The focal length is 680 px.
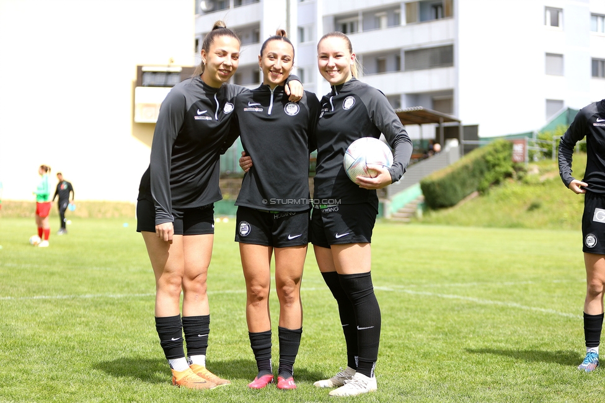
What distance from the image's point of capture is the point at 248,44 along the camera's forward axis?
55.3m

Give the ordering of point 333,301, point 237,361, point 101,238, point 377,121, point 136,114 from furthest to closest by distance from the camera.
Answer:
1. point 136,114
2. point 101,238
3. point 333,301
4. point 237,361
5. point 377,121

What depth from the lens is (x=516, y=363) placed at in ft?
18.1

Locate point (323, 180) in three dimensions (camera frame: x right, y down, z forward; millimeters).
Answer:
(143, -139, 4539)

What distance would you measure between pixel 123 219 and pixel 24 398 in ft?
100

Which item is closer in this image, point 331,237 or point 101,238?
point 331,237

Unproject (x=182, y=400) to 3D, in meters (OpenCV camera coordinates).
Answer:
(-0.75, 1.24, 4.22)

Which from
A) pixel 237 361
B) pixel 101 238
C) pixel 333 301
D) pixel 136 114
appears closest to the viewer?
pixel 237 361

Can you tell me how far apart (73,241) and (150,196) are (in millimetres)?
14257

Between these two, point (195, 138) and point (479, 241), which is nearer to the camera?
point (195, 138)

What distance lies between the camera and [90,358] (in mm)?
5391

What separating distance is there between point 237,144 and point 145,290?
102 ft

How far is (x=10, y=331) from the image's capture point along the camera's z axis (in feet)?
20.4

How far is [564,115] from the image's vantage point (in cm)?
3606

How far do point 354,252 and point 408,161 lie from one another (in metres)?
0.70

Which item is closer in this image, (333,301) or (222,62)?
(222,62)

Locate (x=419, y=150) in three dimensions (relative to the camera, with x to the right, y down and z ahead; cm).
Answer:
(676, -291, 3906)

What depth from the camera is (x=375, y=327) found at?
4.53m

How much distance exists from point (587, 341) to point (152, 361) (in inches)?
138

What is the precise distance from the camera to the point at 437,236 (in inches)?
886

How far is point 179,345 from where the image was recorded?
15.4ft

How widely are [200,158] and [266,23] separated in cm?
5027

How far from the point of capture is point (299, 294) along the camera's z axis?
4.83 meters
